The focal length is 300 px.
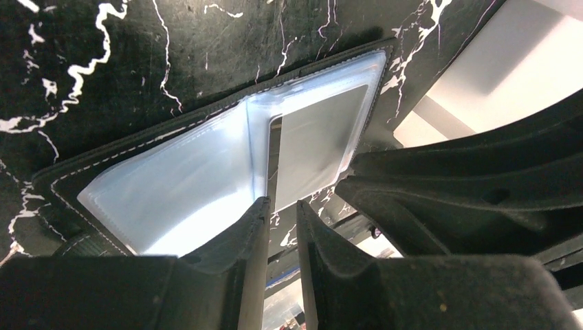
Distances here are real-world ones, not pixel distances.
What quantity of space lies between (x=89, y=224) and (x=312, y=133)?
10.6 centimetres

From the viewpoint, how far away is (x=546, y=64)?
176 millimetres

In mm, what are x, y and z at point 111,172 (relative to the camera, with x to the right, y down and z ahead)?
(-59, 2, 100)

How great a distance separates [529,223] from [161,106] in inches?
5.70

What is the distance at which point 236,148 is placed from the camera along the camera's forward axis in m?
0.132

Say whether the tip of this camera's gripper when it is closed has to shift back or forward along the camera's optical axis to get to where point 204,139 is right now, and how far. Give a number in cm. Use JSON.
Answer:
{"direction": "back", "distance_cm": 3.3}

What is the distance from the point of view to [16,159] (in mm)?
86

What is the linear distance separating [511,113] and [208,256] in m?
0.204

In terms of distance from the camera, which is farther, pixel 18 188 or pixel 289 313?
pixel 289 313

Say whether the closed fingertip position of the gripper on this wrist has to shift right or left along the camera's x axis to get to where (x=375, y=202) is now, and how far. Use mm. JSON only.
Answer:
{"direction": "right", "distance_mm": 51}

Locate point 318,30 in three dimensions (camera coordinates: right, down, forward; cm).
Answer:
(1.3, -5.5, 11.8)

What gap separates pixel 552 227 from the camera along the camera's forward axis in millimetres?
109

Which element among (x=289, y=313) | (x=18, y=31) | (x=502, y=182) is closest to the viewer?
(x=18, y=31)

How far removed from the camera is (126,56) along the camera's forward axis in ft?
0.274

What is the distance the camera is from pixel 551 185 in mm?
103

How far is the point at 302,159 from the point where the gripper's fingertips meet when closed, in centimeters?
2.7

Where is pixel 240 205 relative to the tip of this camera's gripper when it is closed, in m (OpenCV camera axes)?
(-0.024, 0.003, 0.019)

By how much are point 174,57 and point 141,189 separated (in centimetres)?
5.1

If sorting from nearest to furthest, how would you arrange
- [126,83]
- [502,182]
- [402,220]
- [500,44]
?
[126,83]
[502,182]
[402,220]
[500,44]

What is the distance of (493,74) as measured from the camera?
19.4cm

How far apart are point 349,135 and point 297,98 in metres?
0.061

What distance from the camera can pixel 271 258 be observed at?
311 mm

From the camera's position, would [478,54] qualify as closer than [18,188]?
No

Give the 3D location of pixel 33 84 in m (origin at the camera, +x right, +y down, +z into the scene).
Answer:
(-0.065, -0.021, 0.075)

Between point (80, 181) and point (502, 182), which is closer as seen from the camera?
point (80, 181)

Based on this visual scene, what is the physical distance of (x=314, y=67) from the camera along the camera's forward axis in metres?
0.130

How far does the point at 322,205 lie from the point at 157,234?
6.48 inches
